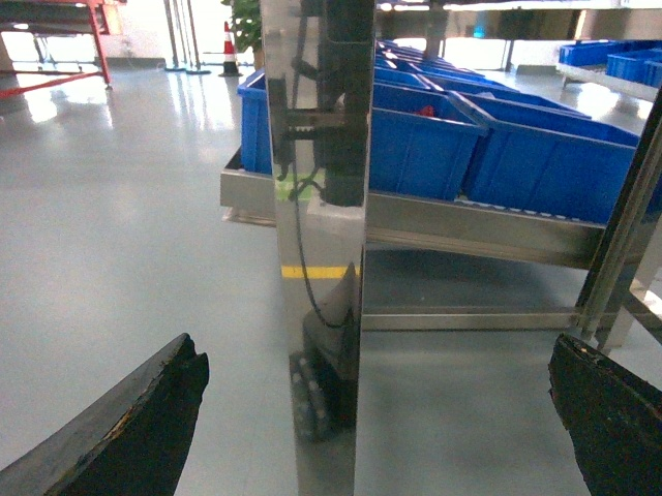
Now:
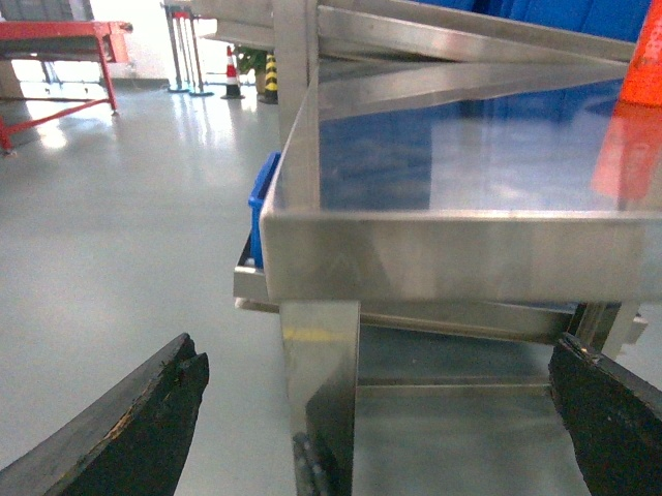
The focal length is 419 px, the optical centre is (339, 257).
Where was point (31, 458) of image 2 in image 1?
on the gripper
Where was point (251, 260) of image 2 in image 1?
[242, 169]
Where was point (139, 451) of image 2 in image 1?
on the gripper
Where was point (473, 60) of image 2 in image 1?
out of view
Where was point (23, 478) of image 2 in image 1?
on the gripper
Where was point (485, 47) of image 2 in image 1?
out of view
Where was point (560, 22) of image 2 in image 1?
out of view
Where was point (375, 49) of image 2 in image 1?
out of view
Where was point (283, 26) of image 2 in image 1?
out of view
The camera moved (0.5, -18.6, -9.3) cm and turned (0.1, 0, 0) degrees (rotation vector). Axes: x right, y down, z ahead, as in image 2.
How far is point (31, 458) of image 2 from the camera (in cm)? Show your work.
Same point in image 1: it moves with the camera, so can't triangulate
Depth ≈ 6.1 cm
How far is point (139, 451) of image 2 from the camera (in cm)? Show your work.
Same point in image 1: it moves with the camera, so can't triangulate
Depth ≈ 7.3 cm
